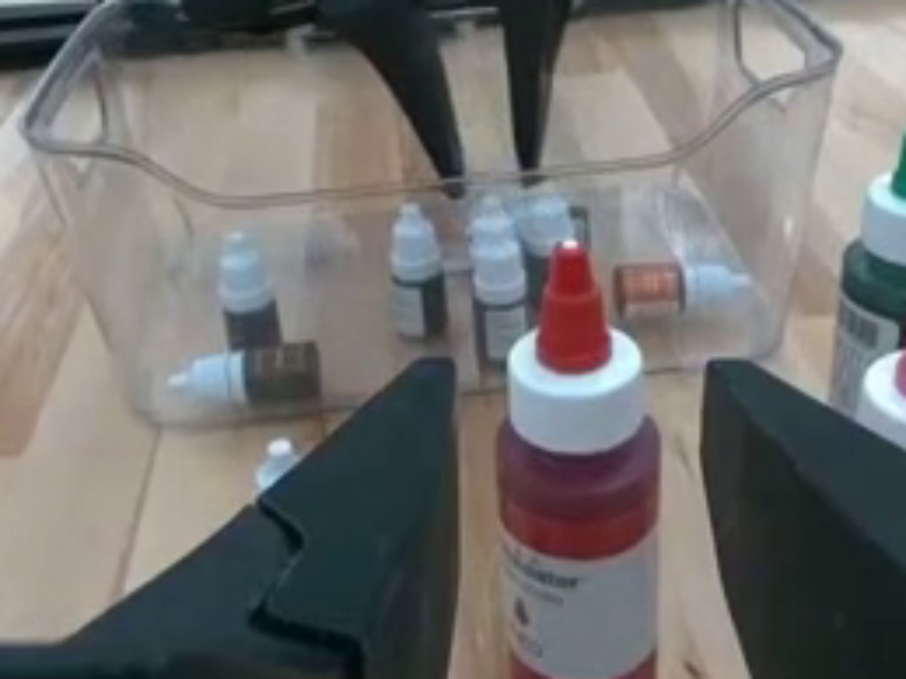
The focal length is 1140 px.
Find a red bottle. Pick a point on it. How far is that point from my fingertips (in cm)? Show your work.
Where the fingertips would meet: at (581, 397), depth ≈ 10.9 cm
Red bottle: at (578, 516), depth ≈ 22.6 cm
Ahead = object depth − fingertip depth = 22.6 − 10.9 = 11.7 cm
Right of the fingertips ≈ 1.1 cm
Down from the fingertips ≈ 4.4 cm
Straight-line distance = √(ahead² + right² + down²) = √(11.7² + 1.1² + 4.4²) = 12.5 cm
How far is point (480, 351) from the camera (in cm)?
35.5
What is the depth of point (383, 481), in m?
0.079
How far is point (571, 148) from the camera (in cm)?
53.0
